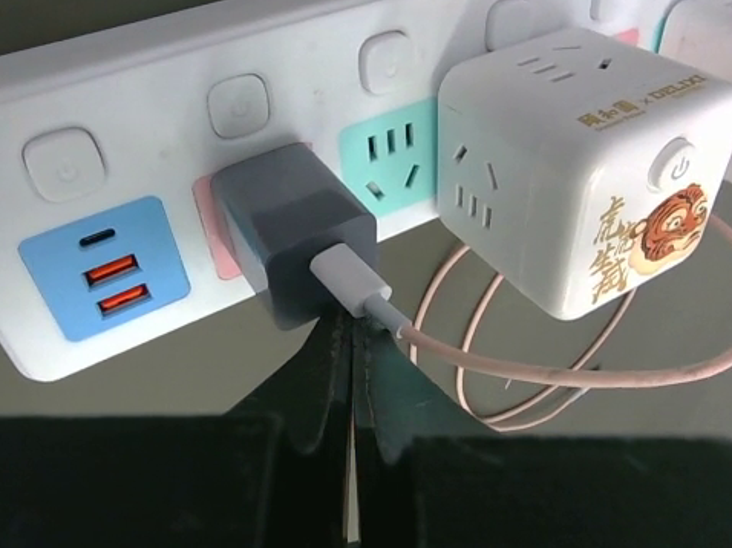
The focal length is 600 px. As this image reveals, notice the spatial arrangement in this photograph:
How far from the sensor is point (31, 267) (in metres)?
0.136

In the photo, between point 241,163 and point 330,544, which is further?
point 241,163

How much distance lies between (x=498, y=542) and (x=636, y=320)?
0.402m

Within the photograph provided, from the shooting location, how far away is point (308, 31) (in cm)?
14.0

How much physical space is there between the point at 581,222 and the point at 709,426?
589mm

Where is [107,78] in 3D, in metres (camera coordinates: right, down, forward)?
(-0.055, -0.041, 0.122)

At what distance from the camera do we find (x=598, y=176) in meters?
0.131

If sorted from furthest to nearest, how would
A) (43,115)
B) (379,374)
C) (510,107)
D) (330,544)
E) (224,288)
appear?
(224,288) > (510,107) > (43,115) > (379,374) > (330,544)

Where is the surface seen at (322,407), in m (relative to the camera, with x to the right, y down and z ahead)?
(-0.006, 0.018, 0.083)

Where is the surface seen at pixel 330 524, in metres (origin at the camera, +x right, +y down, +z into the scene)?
(-0.004, 0.029, 0.071)

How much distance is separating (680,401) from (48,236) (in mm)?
540

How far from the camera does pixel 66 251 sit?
0.454 feet

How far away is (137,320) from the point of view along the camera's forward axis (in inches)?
6.33

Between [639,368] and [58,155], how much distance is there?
0.422 meters

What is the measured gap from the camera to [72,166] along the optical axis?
0.419 feet

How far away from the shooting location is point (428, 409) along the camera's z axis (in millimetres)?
83

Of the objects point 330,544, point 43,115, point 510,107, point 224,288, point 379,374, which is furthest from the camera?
point 224,288

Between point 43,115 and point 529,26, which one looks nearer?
point 43,115

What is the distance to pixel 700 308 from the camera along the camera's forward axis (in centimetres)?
44.1

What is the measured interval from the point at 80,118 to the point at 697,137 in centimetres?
14.2

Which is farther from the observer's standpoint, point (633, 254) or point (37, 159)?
point (633, 254)

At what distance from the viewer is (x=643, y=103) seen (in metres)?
0.139

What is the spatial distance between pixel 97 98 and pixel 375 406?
3.53 inches
